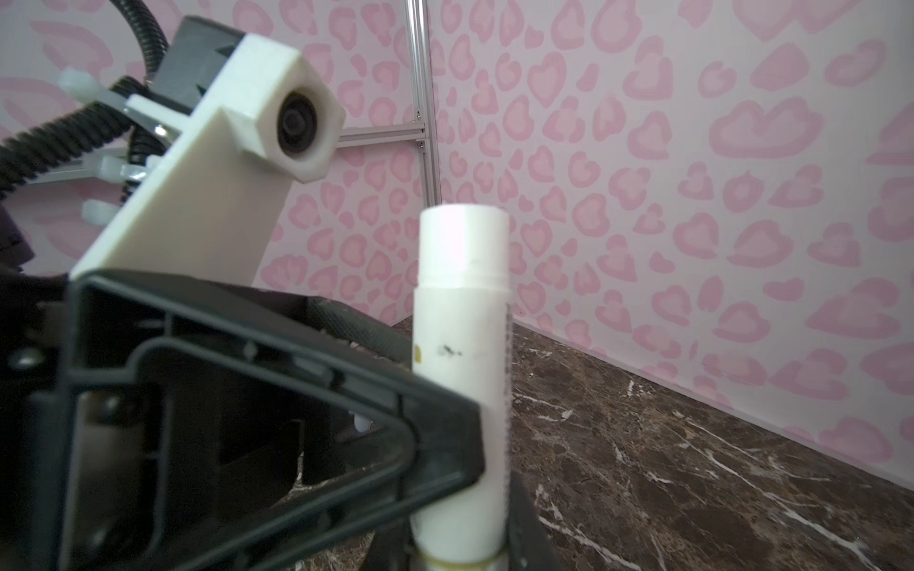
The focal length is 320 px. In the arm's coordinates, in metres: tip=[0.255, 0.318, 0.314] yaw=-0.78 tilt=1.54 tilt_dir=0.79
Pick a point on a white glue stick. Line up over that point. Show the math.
White glue stick: at (461, 310)
Going straight down, the gripper lands at: (450, 469)
Error right in the picture ≈ 0.007 m
Error up in the picture ≈ 0.001 m
Picture right, in the arm's axes = (cos(yaw), sin(yaw)) = (cos(-0.78), sin(-0.78)) = (0.711, -0.703)
Picture up, in the arm's axes = (-sin(yaw), cos(yaw)) = (0.703, 0.711)
Move = error right × picture right + error up × picture up = 0.007 × (0.711, -0.703) + 0.001 × (0.703, 0.711) = (0.006, -0.004) m
Goal = tip + move = (0.255, 0.318) + (0.006, -0.004) = (0.261, 0.314) m
Length of the move = √(0.006² + (-0.004)²) = 0.007 m
Lined up before moving (within 0.02 m)? 0.007 < 0.02, so yes
